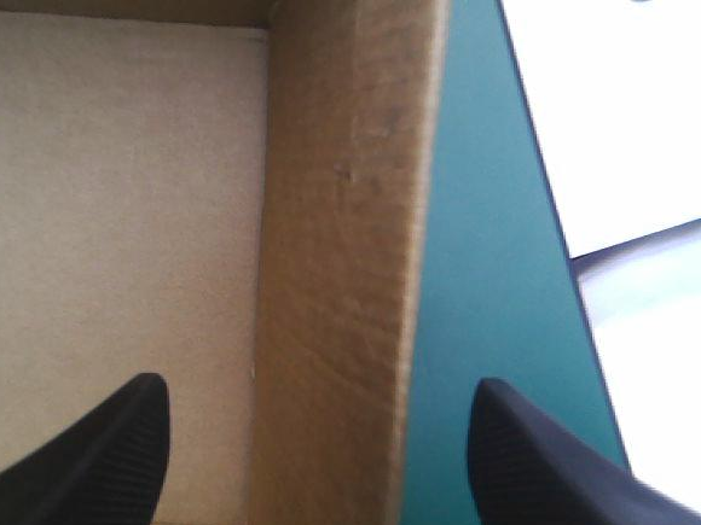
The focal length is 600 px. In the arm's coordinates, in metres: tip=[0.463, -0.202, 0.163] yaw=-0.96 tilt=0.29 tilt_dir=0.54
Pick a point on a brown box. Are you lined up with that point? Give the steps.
Brown box: pixel (122, 163)
Spot straight below the gripper: (311, 334)
Error right in the image ~ -0.065 m
Error up in the image ~ 0.059 m
Image right, in the arm's axes = (cos(yaw), sin(yaw)) = (cos(-0.96), sin(-0.96)) = (0.574, -0.819)
Image up, in the arm's axes = (-sin(yaw), cos(yaw)) = (0.819, 0.574)
Move = error right * image right + error up * image up = -0.065 * (0.574, -0.819) + 0.059 * (0.819, 0.574) = (0.011, 0.087) m
Goal = tip + move = (0.463, -0.202) + (0.011, 0.087) = (0.474, -0.115) m
Distance to move = sqrt(0.011**2 + 0.087**2) = 0.088 m
Lined up (within 0.02 m)? 0.088 >= 0.02, so no
